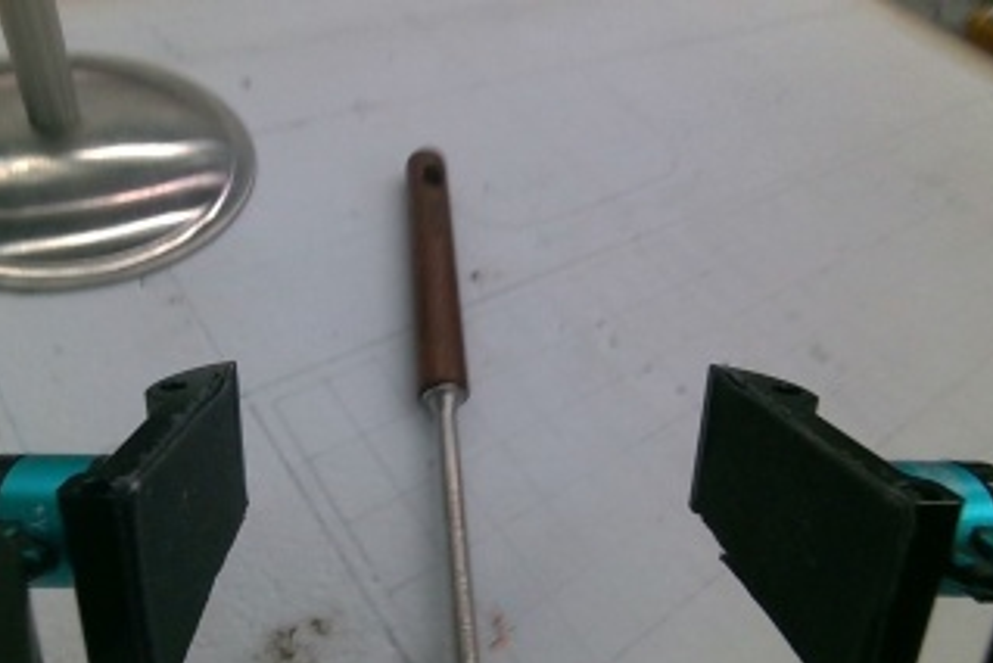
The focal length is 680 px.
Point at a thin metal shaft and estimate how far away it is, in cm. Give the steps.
Location: (45, 70)
Edges: (16, 71), (64, 59)
Span in pixels = sqrt((64 - 16)**2 + (71 - 59)**2) = 49 px
Real span ~ 1.7 cm
Depth = focal length * real span / span in pixels = 680 * 1.7 / 49 = 23.6 cm
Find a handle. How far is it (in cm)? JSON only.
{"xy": [440, 328], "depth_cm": 23.3}
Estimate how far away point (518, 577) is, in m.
0.199
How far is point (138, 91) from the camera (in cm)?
29.7
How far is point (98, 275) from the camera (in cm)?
23.9
